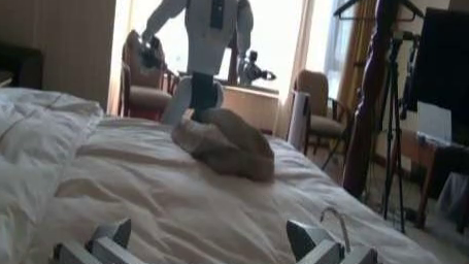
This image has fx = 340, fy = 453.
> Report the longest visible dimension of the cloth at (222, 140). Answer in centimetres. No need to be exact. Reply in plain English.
The physical length of the cloth at (222, 140) comes to roughly 40 centimetres.
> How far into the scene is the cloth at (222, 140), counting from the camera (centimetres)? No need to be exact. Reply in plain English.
The z-distance from the camera to the cloth at (222, 140) is 134 centimetres.
